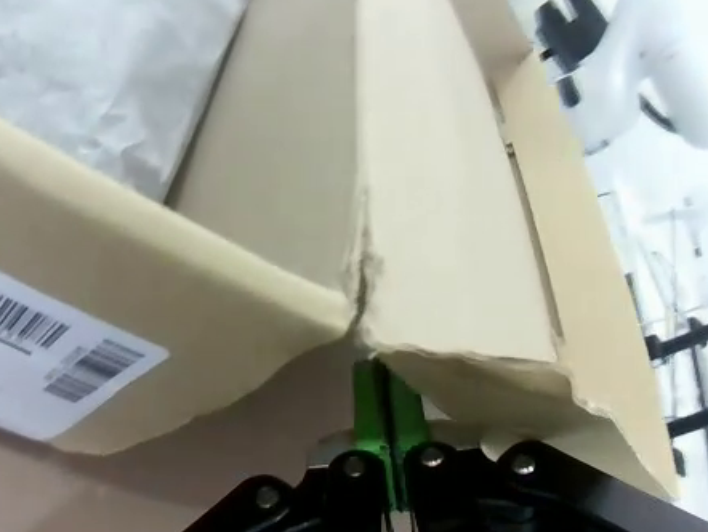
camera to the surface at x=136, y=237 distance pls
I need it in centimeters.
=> Around 6.4 centimeters.
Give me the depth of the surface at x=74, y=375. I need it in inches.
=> The camera is 3.6 inches from the surface at x=74, y=375.
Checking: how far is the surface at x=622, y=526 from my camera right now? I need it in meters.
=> Somewhere near 0.084 meters.
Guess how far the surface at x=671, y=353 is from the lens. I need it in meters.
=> The camera is 0.980 meters from the surface at x=671, y=353.
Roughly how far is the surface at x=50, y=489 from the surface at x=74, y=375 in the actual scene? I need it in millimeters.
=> Around 84 millimeters.
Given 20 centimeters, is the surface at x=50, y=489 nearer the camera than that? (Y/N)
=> Y
